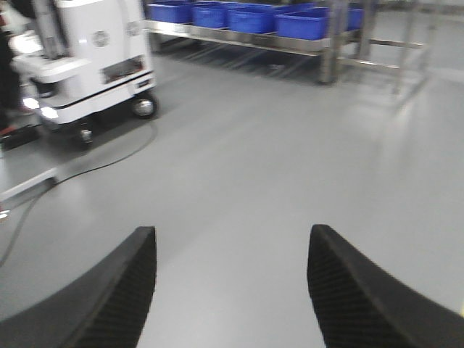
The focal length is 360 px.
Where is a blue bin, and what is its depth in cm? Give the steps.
Location: (308, 25)
Edge pixels: (276, 23), (327, 23)
Size in pixels = 327 − 276 = 51 px
Physical size ≈ 37.8 cm
Depth = focal length × physical size ÷ size in pixels = 360 × 37.8 ÷ 51 = 266.8 cm
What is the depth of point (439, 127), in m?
2.204
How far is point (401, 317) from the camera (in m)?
0.070
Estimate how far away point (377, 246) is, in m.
1.462
